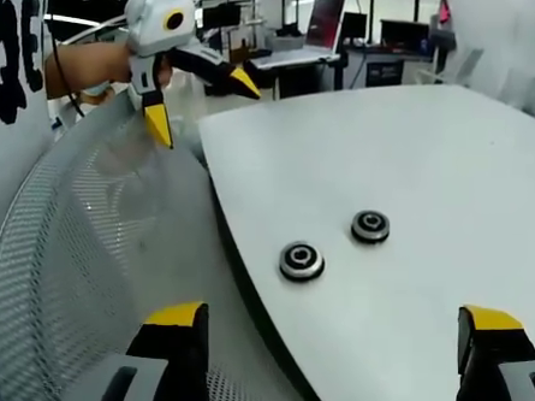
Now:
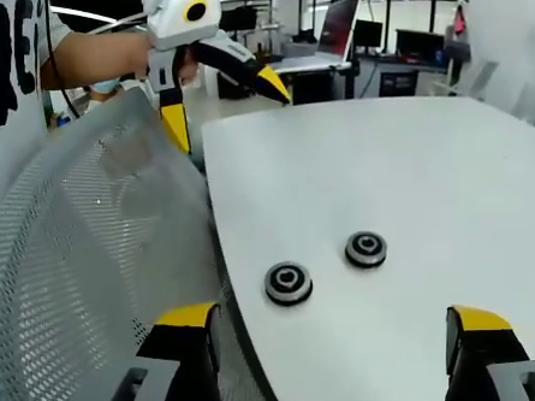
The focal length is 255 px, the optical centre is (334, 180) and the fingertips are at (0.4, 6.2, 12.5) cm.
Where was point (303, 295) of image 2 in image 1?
[316, 272]
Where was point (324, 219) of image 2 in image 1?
[324, 201]
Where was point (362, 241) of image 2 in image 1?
[366, 219]
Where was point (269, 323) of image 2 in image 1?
[286, 299]
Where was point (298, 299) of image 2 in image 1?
[312, 275]
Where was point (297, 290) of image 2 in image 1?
[310, 267]
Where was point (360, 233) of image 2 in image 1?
[363, 211]
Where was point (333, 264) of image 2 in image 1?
[340, 241]
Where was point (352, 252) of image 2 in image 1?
[358, 229]
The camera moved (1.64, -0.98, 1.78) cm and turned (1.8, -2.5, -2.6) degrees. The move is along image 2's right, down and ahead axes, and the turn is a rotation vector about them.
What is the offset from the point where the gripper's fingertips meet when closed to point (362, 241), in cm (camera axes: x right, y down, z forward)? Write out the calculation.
Same point in image 1: (366, 219)
Lens distortion: small
With the camera's turn undone = (366, 219) rotated by (-1.8, 2.5, 2.6) degrees = (376, 229)
Disparity in x = 376 - 362 = 14 px
Pixels from centre = 376 - 334 = 42 px
Depth = (focal length * move right - pixels from centre * move ahead) / disparity = (255 * 1.64 - 42 * 1.78) / 14 = (418.2 - 74.76) / 14 = 343.44 / 14 = 24.5 cm
Right of the camera = (x - centre x) * depth / focal length = (362 - 334) * 24.5 / 255 = 2.7 cm
Down from the camera = (y - centre y) * depth / focal length = (241 - 180) * 24.5 / 255 = 5.9 cm
From the fingertips = (right, down, depth) - fingertips = (2.7, 5.9, 24.5) - (0.4, 6.2, 12.5) = (2.3, -0.3, 12.0) cm
Is that point where the fingertips would close? no
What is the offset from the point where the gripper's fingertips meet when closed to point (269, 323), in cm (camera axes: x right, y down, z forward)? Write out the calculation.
Same point in image 1: (286, 299)
Lens distortion: too large to triangulate
Depth ~ 18.8 cm
Right of the camera ~ -5.5 cm
Down from the camera ~ 12.1 cm
From the fingertips = (right, down, depth) - fingertips = (-5.5, 12.1, 18.8) - (0.4, 6.2, 12.5) = (-5.9, 5.9, 6.3) cm
Is that point where the fingertips would close? no
